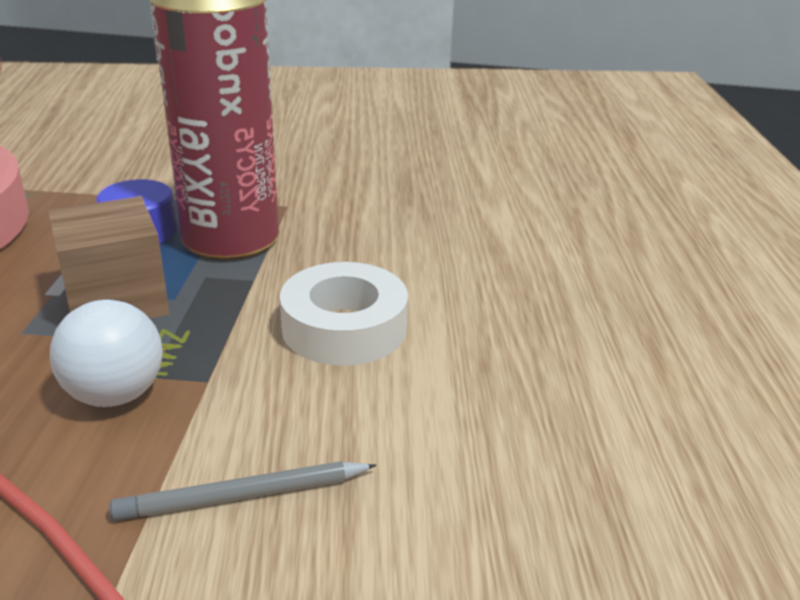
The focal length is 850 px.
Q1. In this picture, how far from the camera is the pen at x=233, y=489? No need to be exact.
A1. The pen at x=233, y=489 sits 12 in from the camera.

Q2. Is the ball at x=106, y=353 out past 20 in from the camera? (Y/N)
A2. N.

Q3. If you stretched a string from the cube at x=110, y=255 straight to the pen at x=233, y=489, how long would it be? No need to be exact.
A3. The distance from the cube at x=110, y=255 to the pen at x=233, y=489 is 5 in.

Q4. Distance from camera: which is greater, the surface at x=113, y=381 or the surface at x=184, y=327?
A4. Of the surface at x=113, y=381 and the surface at x=184, y=327, the one with the larger depth is the surface at x=184, y=327.

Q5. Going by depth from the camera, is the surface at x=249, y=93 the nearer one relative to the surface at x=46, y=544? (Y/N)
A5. N.

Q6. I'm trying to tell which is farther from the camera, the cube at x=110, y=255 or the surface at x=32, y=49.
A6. Ranking the cube at x=110, y=255 and the surface at x=32, y=49 by depth, the farther comes out as the surface at x=32, y=49.

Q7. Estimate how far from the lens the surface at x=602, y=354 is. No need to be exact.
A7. The estimated depth of the surface at x=602, y=354 from the camera is 15 in.

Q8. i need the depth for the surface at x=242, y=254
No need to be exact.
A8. The surface at x=242, y=254 sits 18 in from the camera.

